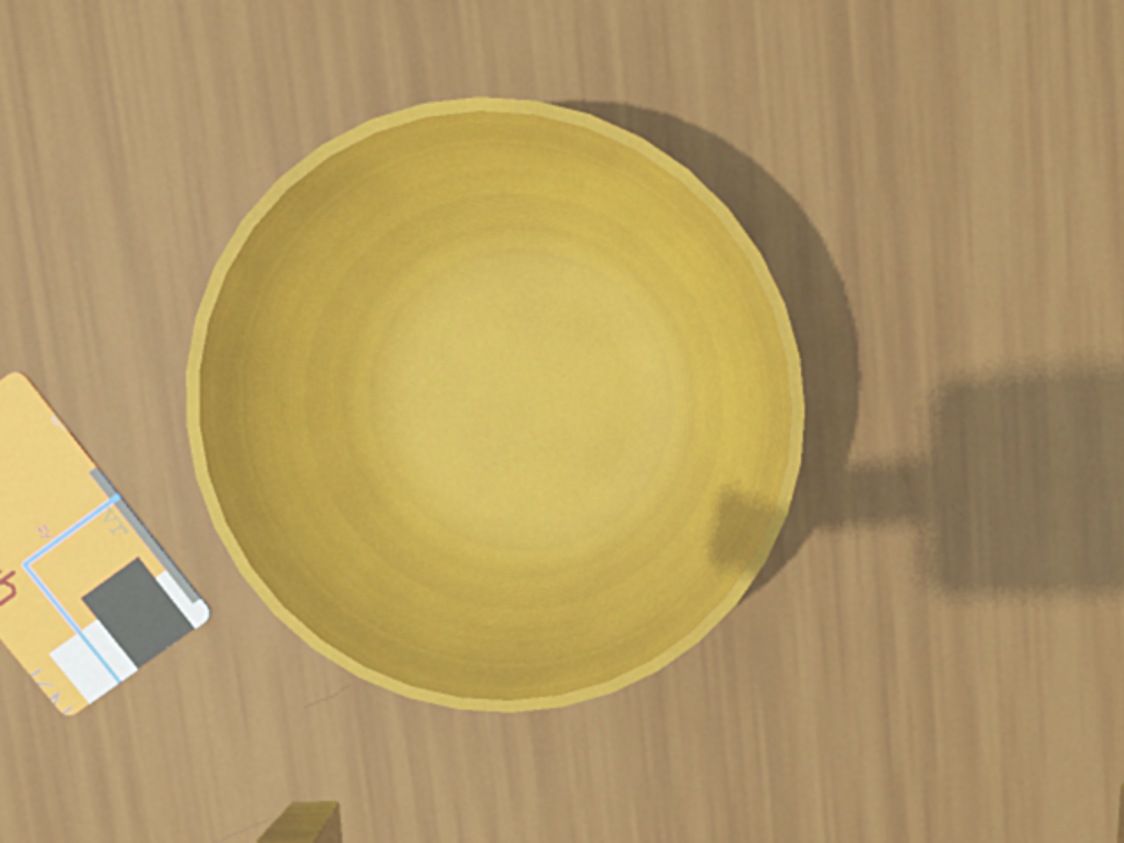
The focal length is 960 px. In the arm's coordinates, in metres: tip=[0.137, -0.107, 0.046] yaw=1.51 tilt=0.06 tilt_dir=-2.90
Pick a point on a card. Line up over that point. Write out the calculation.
Card: at (60, 552)
Spot straight below the gripper: (721, 583)
Error right in the picture ~ -0.185 m
Error up in the picture ~ 0.002 m
Picture right, in the arm's axes = (cos(yaw), sin(yaw)) = (cos(1.51), sin(1.51)) = (0.061, 0.998)
Picture up, in the arm's axes = (-sin(yaw), cos(yaw)) = (-0.998, 0.061)
Move = error right * picture right + error up * picture up = -0.185 * (0.061, 0.998) + 0.002 * (-0.998, 0.061) = (-0.013, -0.185) m
Goal = tip + move = (0.137, -0.107) + (-0.013, -0.185) = (0.124, -0.292) m
Length of the move = sqrt((-0.013)**2 + (-0.185)**2) = 0.185 m
Lined up before the move (within 0.02 m)? 0.185 >= 0.02, so no
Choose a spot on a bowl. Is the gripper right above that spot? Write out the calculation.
Bowl: at (494, 404)
Spot straight below the gripper: (721, 583)
Error right in the picture ~ -0.061 m
Error up in the picture ~ 0.042 m
Picture right, in the arm's axes = (cos(yaw), sin(yaw)) = (cos(1.51), sin(1.51)) = (0.061, 0.998)
Picture up, in the arm's axes = (-sin(yaw), cos(yaw)) = (-0.998, 0.061)
Move = error right * picture right + error up * picture up = -0.061 * (0.061, 0.998) + 0.042 * (-0.998, 0.061) = (-0.046, -0.058) m
Goal = tip + move = (0.137, -0.107) + (-0.046, -0.058) = (0.091, -0.165) m
Length of the move = sqrt((-0.046)**2 + (-0.058)**2) = 0.074 m
Lined up (within 0.02 m)? 0.074 >= 0.02, so no
